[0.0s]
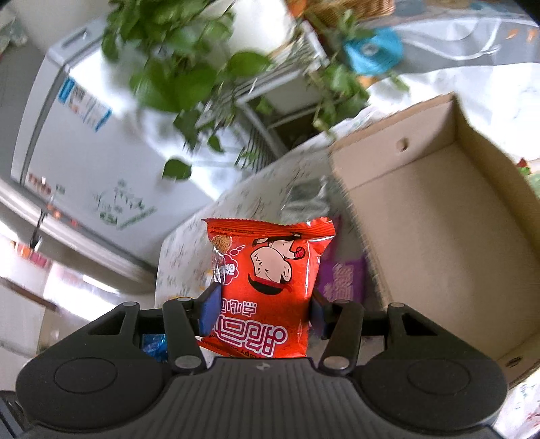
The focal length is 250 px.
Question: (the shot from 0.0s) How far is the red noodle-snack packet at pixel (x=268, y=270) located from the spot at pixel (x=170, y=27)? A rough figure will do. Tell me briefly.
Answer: About 12in, straight-line.

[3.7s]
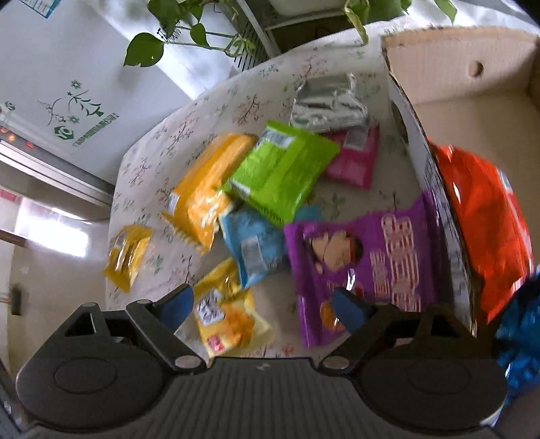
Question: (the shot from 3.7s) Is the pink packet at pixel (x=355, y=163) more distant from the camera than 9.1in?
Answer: No.

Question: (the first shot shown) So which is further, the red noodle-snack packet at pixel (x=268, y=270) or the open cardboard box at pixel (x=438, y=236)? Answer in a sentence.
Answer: The open cardboard box is the farther one.

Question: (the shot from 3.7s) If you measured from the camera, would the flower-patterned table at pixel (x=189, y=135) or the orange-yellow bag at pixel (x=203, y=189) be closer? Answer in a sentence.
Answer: The orange-yellow bag is nearer the lens.

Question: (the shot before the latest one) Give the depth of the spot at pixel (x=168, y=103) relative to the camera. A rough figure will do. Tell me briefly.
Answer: Looks like 11in.

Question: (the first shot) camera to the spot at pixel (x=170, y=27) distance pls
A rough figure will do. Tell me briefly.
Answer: About 9in from the camera.

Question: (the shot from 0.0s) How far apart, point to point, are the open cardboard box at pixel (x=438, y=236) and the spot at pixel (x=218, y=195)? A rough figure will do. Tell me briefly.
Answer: 16in or so.

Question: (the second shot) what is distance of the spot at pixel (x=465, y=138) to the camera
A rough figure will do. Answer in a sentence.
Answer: It's 6in away.

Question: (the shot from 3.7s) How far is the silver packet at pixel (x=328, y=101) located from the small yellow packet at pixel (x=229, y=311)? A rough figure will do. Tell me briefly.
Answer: Around 7in, point to point.

